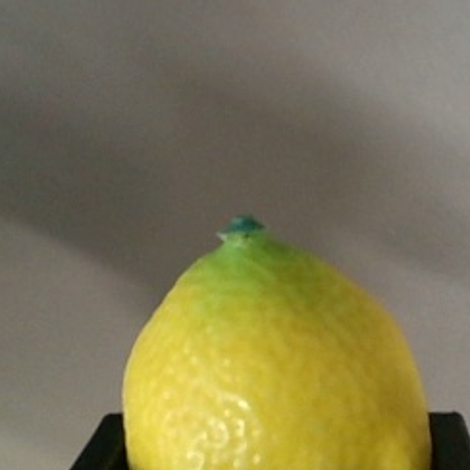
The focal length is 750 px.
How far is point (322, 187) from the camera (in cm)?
20.8
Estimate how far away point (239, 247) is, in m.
0.152
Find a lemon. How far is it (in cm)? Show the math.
Position in the image: (276, 407)
Edge pixels: (125, 434), (427, 416)
Span in pixels = √((427 − 125)² + (434 − 416)²) = 303 px
True span ≈ 5.5 cm
Distance from the camera = focal length × true span / span in pixels = 750 × 5.5 / 303 = 13.6 cm
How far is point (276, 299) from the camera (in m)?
0.137
